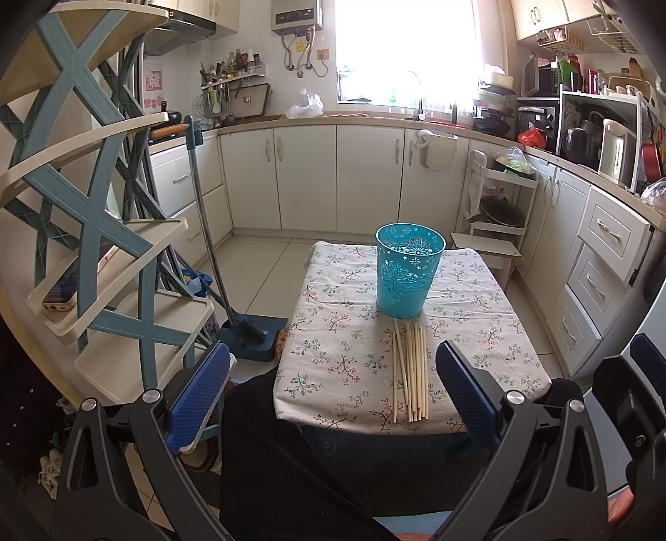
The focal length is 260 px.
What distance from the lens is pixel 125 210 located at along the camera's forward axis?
13.45 inches

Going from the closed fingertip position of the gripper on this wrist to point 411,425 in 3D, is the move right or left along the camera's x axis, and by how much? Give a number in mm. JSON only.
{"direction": "right", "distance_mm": 119}

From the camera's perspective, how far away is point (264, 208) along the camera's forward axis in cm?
159.3

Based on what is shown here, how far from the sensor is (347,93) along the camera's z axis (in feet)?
5.12

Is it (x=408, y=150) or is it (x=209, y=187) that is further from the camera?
(x=209, y=187)

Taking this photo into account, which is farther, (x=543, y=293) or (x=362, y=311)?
(x=543, y=293)

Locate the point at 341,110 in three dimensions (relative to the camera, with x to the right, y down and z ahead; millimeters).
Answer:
(79, -1183, 1629)

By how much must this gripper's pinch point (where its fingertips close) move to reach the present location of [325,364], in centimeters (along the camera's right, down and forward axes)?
(-1.0, 12.2, 27.6)

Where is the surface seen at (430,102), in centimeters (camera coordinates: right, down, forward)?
(71.9, -121.9, 147.1)

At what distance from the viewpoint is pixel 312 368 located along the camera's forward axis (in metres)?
0.40

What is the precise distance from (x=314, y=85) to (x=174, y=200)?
128.8 cm

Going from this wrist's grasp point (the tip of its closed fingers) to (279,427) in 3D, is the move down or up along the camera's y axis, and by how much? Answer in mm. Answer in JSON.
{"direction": "down", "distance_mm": 190}

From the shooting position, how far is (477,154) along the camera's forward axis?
1034 millimetres

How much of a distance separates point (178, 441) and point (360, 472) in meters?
0.73

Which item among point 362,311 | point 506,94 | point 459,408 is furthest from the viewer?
point 506,94

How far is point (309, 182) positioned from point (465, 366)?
4.862ft

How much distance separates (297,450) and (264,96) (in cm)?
204.6

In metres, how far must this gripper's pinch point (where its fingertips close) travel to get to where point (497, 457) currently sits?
0.10

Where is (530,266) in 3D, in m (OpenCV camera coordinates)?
(1.073, -0.019, 1.070)

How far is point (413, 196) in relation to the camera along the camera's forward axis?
4.521ft

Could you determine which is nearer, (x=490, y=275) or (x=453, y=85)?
(x=490, y=275)

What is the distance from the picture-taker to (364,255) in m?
0.70

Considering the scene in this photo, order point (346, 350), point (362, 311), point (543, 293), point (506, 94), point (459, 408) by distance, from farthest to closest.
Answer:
1. point (506, 94)
2. point (543, 293)
3. point (362, 311)
4. point (346, 350)
5. point (459, 408)

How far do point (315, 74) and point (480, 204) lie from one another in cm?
144.9

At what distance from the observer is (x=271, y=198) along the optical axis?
1548 mm

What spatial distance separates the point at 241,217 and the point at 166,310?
1.37m

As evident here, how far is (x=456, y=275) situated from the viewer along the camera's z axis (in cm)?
61.6
